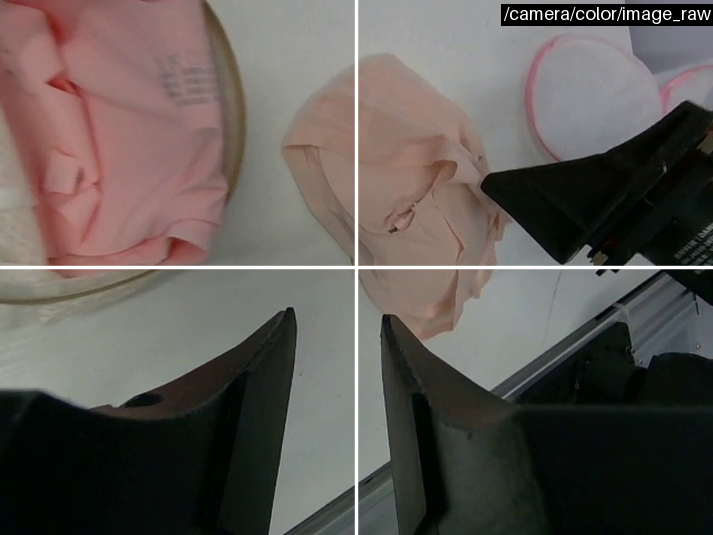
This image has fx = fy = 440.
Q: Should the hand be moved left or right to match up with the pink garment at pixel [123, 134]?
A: left
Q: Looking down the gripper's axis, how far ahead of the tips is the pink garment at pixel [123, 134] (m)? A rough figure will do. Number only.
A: 0.10
